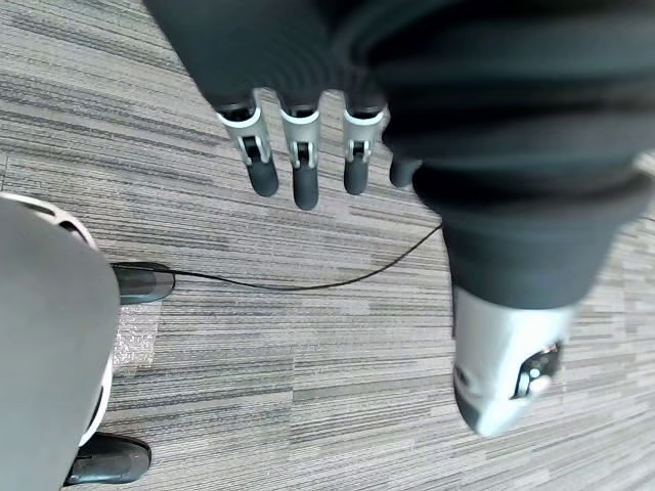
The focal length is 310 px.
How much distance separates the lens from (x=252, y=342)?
0.64 metres

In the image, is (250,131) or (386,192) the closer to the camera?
(250,131)

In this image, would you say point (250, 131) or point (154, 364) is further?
point (154, 364)

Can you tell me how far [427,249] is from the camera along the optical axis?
837 millimetres

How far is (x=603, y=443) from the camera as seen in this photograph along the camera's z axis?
1.09m

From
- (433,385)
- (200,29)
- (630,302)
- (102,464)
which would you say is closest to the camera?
(200,29)

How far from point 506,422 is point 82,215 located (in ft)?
2.19

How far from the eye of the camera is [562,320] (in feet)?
0.24

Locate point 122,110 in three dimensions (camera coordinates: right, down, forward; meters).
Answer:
(-0.399, -0.265, 0.578)

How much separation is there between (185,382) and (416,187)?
63.5 centimetres

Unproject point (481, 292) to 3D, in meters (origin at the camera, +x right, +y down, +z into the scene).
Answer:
(0.036, 0.010, 0.076)

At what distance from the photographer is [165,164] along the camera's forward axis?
600mm

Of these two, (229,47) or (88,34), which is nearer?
(229,47)

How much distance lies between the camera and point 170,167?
0.60m

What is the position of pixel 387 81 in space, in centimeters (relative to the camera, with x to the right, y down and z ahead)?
(1.1, -3.5, 6.4)

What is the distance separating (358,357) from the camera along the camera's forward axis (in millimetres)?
733

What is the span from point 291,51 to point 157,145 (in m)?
0.64

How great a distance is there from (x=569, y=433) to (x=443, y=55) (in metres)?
1.36

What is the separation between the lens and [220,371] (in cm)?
60.4

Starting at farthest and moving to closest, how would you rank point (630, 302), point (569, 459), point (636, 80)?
point (630, 302) > point (569, 459) > point (636, 80)

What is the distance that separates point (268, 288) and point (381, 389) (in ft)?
1.22

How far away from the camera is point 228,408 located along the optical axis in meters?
0.60

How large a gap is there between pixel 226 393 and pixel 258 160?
1.881 feet
